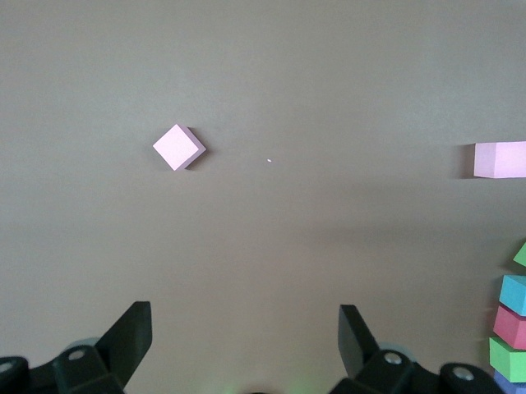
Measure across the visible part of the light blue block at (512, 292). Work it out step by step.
Physical size ≈ 6.6 cm
Edges: (512, 275), (512, 309)
Apparent size = 309 − 275 = 34 px
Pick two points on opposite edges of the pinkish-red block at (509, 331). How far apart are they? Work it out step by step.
Physical size ≈ 6.9 cm
Edges: (509, 309), (509, 345)
Apparent size = 345 − 309 = 36 px
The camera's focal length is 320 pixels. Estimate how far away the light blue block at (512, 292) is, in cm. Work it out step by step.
Depth = focal length × physical size / apparent size = 320 × 6.6 / 34 = 62.1 cm
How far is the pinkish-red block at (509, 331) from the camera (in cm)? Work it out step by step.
Depth = focal length × physical size / apparent size = 320 × 6.9 / 36 = 61.3 cm
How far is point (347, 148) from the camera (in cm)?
61.7
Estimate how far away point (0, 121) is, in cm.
63.7
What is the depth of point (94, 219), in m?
0.662
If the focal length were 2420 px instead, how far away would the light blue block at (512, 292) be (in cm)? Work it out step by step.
Depth = focal length × physical size / apparent size = 2420 × 6.6 / 34 = 469.8 cm
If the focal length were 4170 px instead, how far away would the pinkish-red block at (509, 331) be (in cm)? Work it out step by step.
Depth = focal length × physical size / apparent size = 4170 × 6.9 / 36 = 799.2 cm
